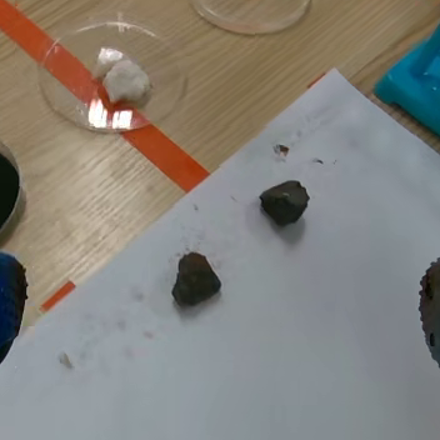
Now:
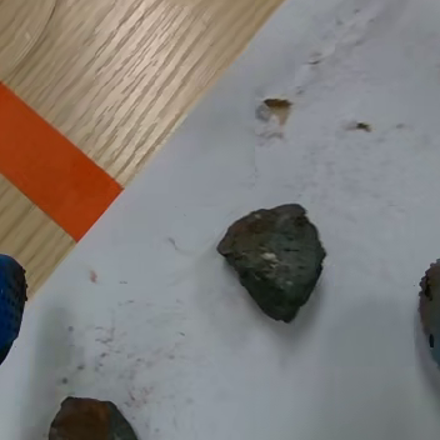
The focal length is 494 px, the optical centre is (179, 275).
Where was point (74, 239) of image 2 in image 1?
[186, 191]
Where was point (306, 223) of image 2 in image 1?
[301, 186]
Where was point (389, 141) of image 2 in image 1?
[331, 168]
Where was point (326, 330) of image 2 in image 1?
[306, 240]
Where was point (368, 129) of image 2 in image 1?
[322, 163]
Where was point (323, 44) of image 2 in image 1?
[302, 127]
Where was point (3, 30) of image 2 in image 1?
[154, 103]
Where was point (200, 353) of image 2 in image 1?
[247, 245]
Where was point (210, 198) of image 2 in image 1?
[252, 181]
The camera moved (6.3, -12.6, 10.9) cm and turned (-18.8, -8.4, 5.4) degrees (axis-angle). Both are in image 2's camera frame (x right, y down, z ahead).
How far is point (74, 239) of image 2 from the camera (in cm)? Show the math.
Same point in image 1: (186, 191)
Lens distortion: small
Without the rotation = (186, 191) rotated by (18.8, 8.4, -5.4) degrees = (248, 1)
Disparity in y = 1 - 239 = -238 px
Pixels from centre = 1 - 275 = -274 px
Depth = (focal length * move down - pixels from centre * move ahead) / disparity = (494 * (-12.6) - (-274) * 10.9) / (-238) = (-6224.4 - (-2986.6)) / (-238) = -3237.8 / (-238) = 13.6 cm
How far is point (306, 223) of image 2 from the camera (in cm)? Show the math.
Same point in image 1: (301, 186)
Lens distortion: small
Without the rotation = (301, 186) rotated by (18.8, 8.4, -5.4) degrees = (385, -27)
Disparity in y = -27 - 223 = -250 px
Pixels from centre = -27 - 275 = -302 px
Depth = (focal length * move down - pixels from centre * move ahead) / disparity = (494 * (-12.6) - (-302) * 10.9) / (-250) = (-6224.4 - (-3291.8)) / (-250) = -2932.6 / (-250) = 11.7 cm
